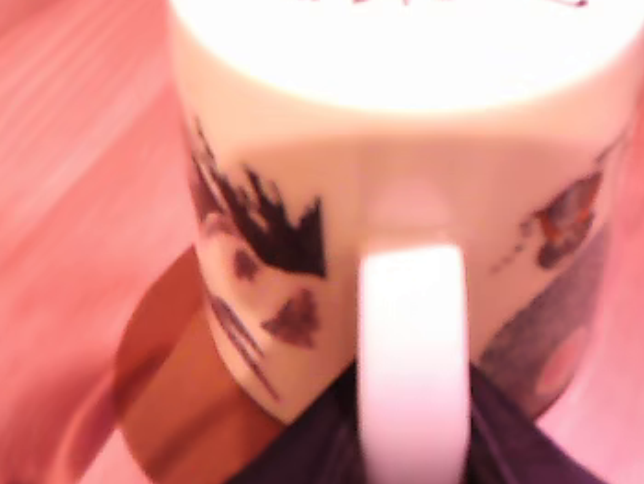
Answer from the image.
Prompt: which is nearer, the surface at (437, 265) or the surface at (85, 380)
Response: the surface at (437, 265)

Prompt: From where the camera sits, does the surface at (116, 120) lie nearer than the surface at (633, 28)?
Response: no

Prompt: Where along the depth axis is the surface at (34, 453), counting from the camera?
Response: 16.5 cm

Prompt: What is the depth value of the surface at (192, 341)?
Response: 18.0 cm

